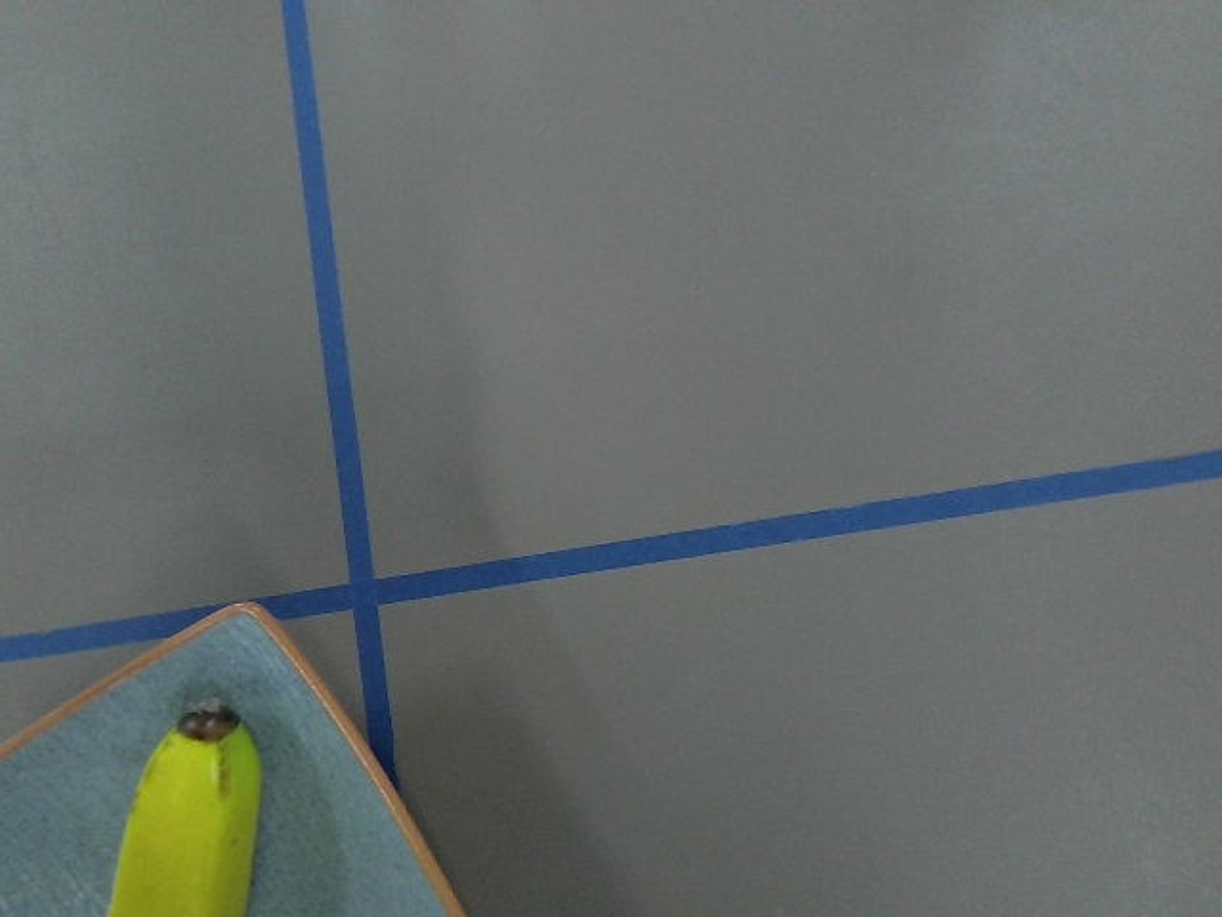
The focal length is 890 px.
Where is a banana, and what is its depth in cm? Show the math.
Pixel: (193, 820)
Opposite edges: (133, 805), (256, 820)
Size in pixels = sqrt((256 - 133)^2 + (820 - 805)^2) = 124 px
Physical size ≈ 3.7 cm
Distance = focal length * physical size / size in pixels = 890 * 3.7 / 124 = 26.6 cm
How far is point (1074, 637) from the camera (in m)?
0.323
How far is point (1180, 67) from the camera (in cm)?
33.3
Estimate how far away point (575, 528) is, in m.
0.343
